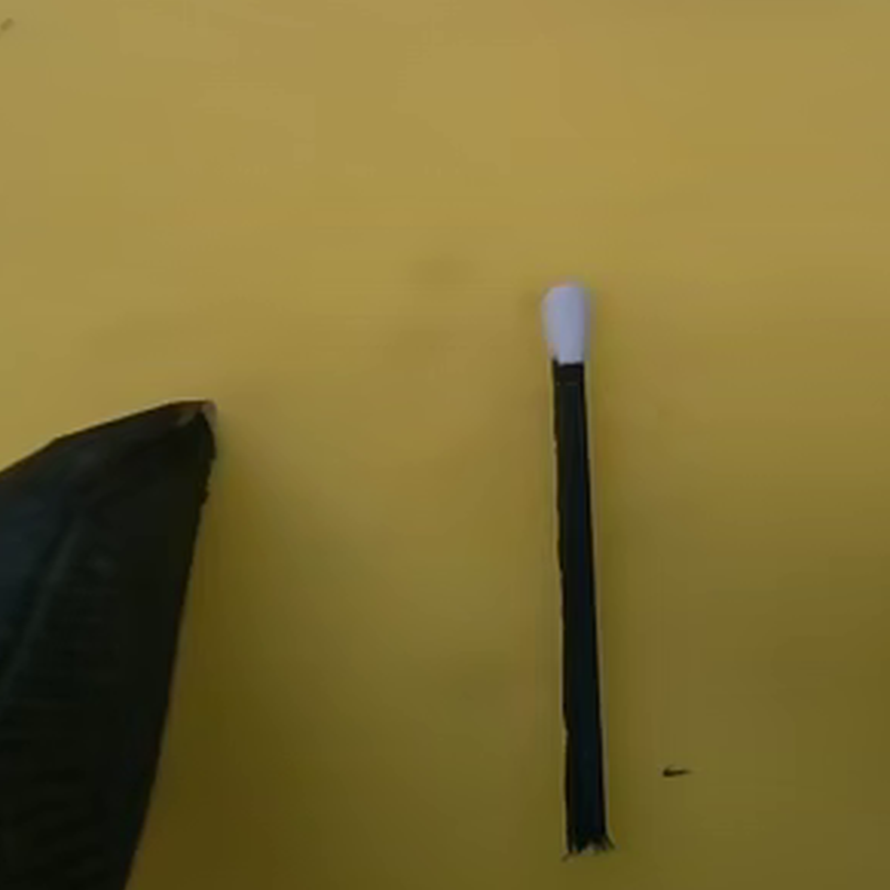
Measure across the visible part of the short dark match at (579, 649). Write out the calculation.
True span ≈ 4.6 cm
Endpoints: (565, 285), (587, 851)
Apparent span = √((587 − 565)² + (851 − 285)²) = 566 px
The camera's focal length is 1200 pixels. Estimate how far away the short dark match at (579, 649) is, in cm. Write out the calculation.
Depth = focal length × true span ÷ apparent span = 1200 × 4.6 ÷ 566 = 9.8 cm
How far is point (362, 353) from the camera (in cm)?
10.8
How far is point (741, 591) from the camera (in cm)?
9.9
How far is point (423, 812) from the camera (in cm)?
9.1
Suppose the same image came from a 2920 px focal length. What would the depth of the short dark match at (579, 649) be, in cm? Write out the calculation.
Depth = focal length × true span ÷ apparent span = 2920 × 4.6 ÷ 566 = 23.7 cm
